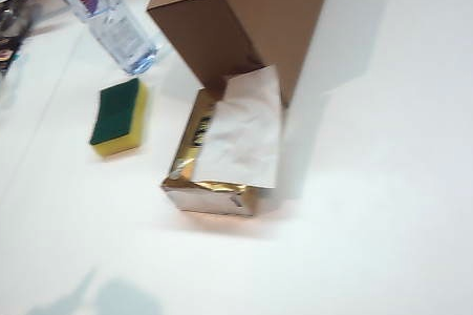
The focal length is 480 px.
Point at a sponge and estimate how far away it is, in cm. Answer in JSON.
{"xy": [119, 126], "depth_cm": 66.4}
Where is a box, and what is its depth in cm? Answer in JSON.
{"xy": [230, 21], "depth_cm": 45.9}
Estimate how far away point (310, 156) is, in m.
0.51
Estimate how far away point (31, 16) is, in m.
1.03
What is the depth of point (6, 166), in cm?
82.1
